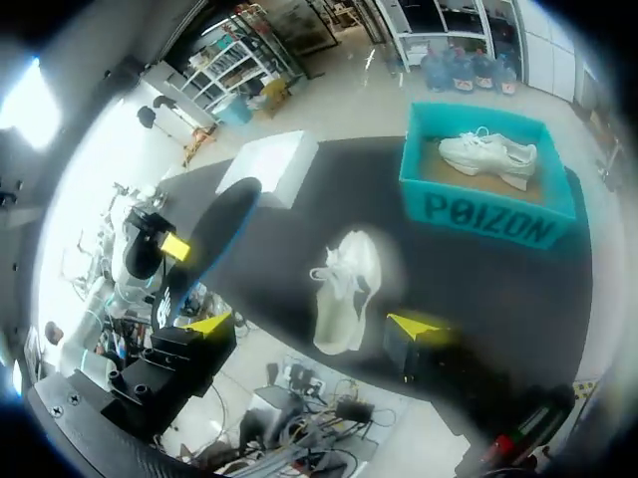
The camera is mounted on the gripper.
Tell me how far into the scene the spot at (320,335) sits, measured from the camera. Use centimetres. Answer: 38.4 centimetres
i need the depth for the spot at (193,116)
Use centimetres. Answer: 356.1 centimetres
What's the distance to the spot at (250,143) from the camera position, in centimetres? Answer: 84.9 centimetres
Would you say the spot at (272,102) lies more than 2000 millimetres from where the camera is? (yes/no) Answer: Yes
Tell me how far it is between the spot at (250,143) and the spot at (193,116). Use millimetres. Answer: 4332 millimetres
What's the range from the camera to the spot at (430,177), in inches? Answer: 18.8 inches
